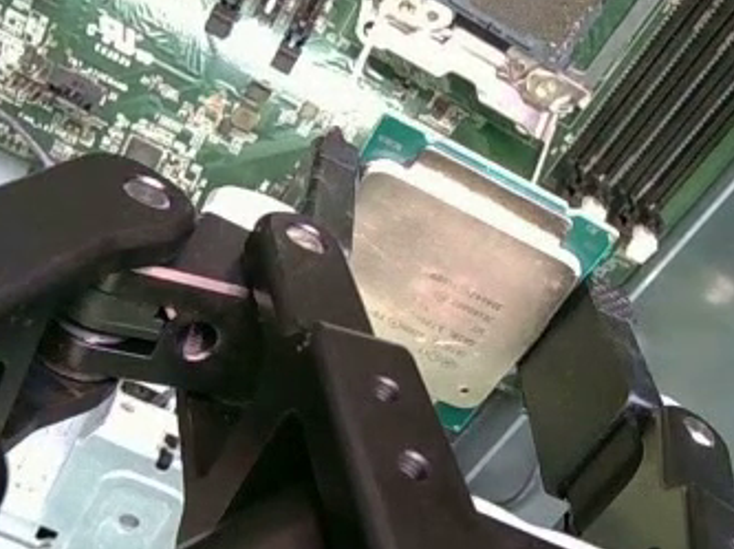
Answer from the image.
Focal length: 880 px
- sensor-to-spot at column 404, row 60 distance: 26 cm.
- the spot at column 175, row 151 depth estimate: 28 cm.
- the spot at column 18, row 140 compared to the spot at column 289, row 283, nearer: The spot at column 289, row 283.
